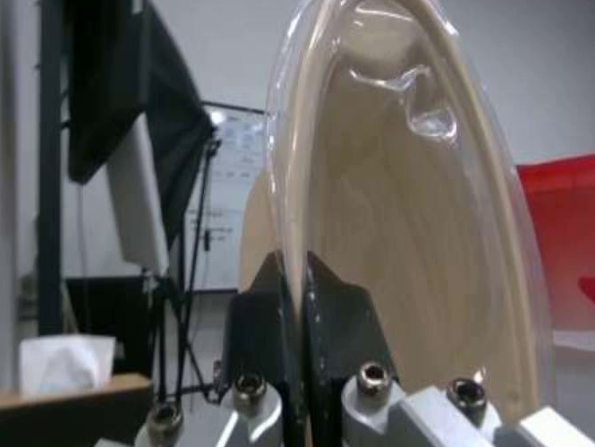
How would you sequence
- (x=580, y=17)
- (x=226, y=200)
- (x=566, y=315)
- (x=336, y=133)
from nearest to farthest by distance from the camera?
1. (x=336, y=133)
2. (x=566, y=315)
3. (x=226, y=200)
4. (x=580, y=17)

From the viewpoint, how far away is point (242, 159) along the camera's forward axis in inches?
108.08

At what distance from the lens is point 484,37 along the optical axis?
4109 millimetres

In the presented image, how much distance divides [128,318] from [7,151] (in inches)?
68.83

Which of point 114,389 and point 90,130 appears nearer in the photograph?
point 114,389

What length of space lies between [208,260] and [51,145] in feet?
6.129

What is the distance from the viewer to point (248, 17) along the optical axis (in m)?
2.924

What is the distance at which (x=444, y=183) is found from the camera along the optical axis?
0.190m

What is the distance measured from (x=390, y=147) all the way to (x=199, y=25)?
2802 mm

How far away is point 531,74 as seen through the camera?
4408 millimetres

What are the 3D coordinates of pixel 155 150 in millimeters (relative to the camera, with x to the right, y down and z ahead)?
(-437, -166, 1301)

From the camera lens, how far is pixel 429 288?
0.194 meters

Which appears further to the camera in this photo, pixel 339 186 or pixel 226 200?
pixel 226 200

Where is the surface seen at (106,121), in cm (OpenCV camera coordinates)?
(-39.1, -15.6, 85.6)

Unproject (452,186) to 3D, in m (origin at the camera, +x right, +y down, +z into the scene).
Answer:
(0.064, -0.011, 0.190)

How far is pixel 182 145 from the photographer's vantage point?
4.618 ft

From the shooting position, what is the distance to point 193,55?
8.892ft

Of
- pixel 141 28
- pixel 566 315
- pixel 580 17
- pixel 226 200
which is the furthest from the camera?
pixel 580 17

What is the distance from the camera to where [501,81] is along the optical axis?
4.198m

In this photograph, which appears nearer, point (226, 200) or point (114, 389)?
point (114, 389)

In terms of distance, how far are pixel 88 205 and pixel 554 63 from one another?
4.473m

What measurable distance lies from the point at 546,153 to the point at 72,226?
13.845ft
